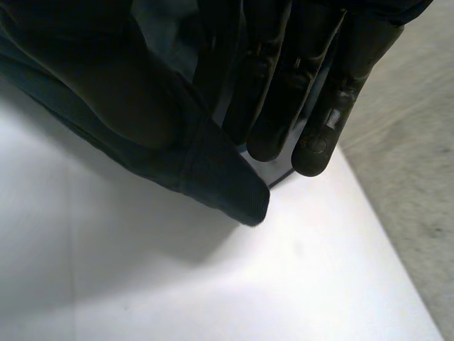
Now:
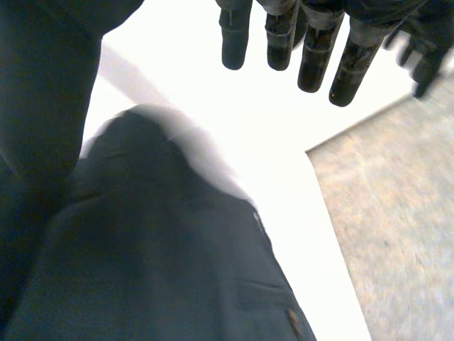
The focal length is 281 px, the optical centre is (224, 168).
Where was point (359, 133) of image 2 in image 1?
out of view
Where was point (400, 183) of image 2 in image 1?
out of view
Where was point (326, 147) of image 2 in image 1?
out of view
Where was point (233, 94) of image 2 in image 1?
out of view
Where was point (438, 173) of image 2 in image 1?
out of view
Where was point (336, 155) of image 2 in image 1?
out of view
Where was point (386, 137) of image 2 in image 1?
out of view
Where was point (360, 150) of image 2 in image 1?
out of view
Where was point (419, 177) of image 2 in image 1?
out of view
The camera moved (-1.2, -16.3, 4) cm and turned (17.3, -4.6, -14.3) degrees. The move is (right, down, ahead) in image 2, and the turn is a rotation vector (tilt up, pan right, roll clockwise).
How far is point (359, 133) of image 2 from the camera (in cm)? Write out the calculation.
Same point in image 1: out of view, so can't triangulate
Depth ≈ 81.1 cm
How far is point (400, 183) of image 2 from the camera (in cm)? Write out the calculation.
Same point in image 1: out of view, so can't triangulate
Depth ≈ 65.8 cm
